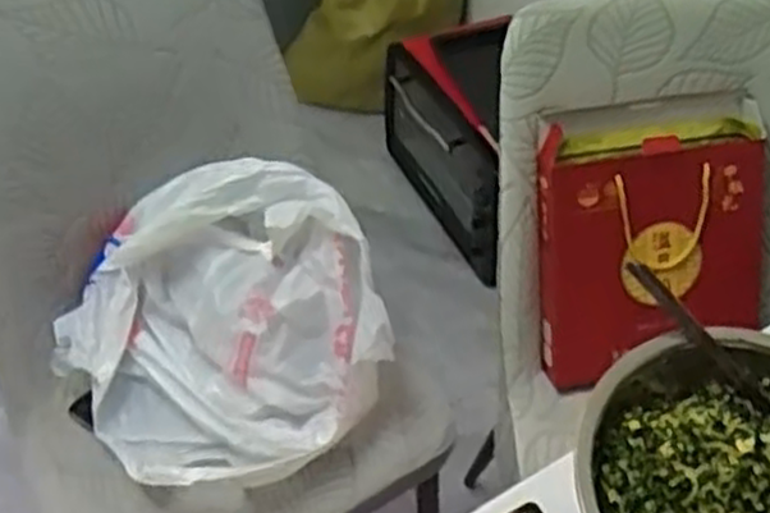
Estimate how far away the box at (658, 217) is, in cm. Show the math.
Opposite edges: (586, 110), (586, 388)
Physical size ≈ 33.8 cm
Size in pixels = 388 − 110 = 278 px
Focal length ≈ 930 px
Distance from the camera = focal length × physical size ÷ size in pixels = 930 × 33.8 ÷ 278 = 113.1 cm
